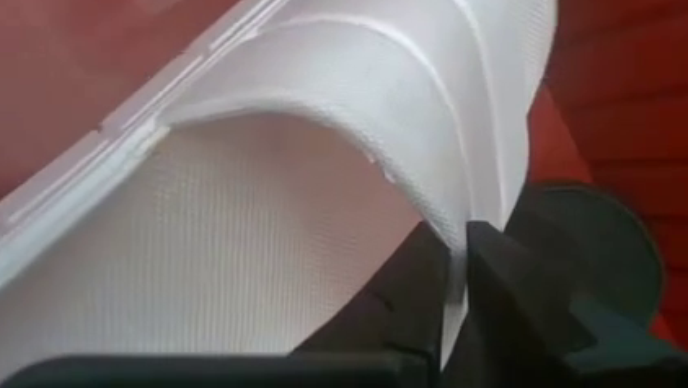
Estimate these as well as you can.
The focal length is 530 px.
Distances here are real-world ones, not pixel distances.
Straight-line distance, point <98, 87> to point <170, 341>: 77 mm.
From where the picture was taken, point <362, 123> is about 102 mm away.
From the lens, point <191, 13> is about 173 mm away.
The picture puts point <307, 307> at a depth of 169 mm.
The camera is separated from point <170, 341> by 162 mm.
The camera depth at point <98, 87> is 163 mm.
